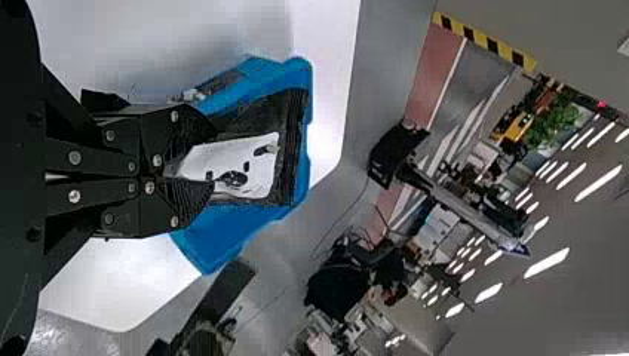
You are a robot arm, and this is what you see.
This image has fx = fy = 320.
depth from camera for the point at [352, 298]
Give it in m. Digits only.
4.93
How far back from the lens is the point at [88, 61]? Give it in m. Digits only.
0.28
How far away from the viewer does the point at [500, 155] sit? Give it in m. Digits only.
9.18
Depth-wise, the point at [497, 341] or the point at [318, 341]: which comes first?
point at [497, 341]
Work out how far the point at [300, 340] is from the camera's viewpoint. Give it in m. Digits only.
6.84
The point at [417, 249] — depth? Give it in m. Digits only.
8.64
